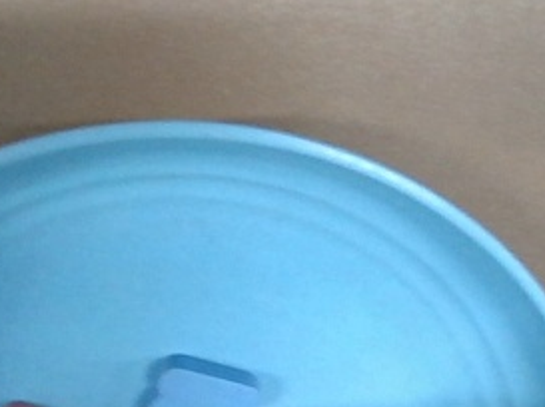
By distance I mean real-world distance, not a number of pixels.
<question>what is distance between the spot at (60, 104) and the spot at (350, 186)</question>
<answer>About 2.5 in</answer>
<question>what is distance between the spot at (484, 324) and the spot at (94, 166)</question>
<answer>About 3.6 in</answer>
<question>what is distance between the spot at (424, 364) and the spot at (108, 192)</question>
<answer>About 3.2 in</answer>
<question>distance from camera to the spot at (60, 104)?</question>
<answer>About 6.5 in</answer>
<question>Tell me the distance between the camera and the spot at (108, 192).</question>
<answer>About 6.4 in</answer>
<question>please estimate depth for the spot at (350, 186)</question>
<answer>About 6.1 in</answer>
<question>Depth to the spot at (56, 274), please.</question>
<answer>About 6.6 in</answer>
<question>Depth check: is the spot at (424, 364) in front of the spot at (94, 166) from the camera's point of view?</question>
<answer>No</answer>
